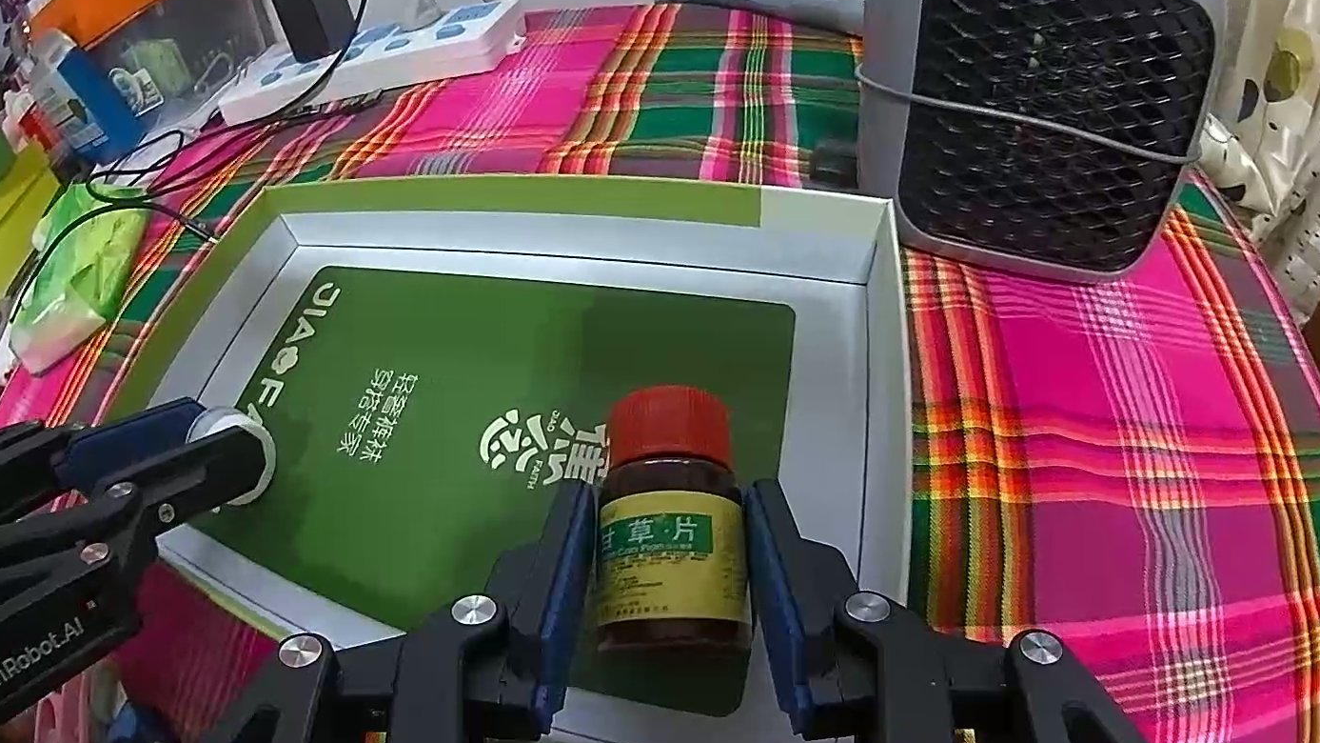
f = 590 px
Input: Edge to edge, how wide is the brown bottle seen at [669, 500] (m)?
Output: approximately 0.027m
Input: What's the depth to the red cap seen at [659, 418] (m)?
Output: approximately 0.119m
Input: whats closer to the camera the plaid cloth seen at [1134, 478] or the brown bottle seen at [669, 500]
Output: the brown bottle
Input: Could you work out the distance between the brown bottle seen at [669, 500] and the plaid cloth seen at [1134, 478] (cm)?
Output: approximately 13.9cm
